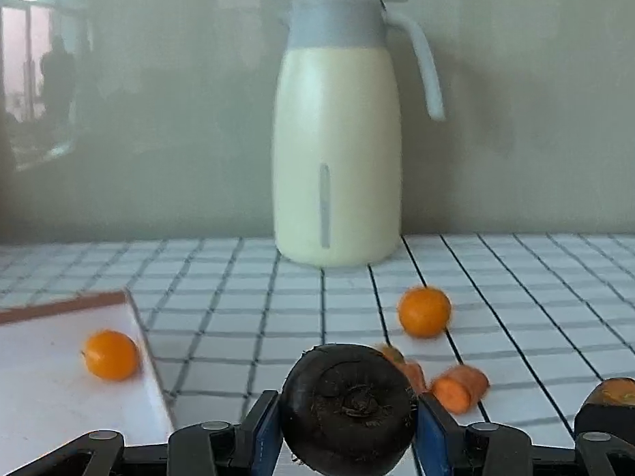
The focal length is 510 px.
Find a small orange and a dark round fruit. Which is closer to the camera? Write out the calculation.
Small orange: at (423, 307), depth ≈ 36.4 cm
Dark round fruit: at (348, 402), depth ≈ 13.2 cm
Compare the depths: 13.2 < 36.4
Closer: dark round fruit
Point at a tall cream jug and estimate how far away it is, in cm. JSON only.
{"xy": [336, 147], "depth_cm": 45.7}
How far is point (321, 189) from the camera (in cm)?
46.7
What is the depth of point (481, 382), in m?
0.286
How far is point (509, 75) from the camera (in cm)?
57.1
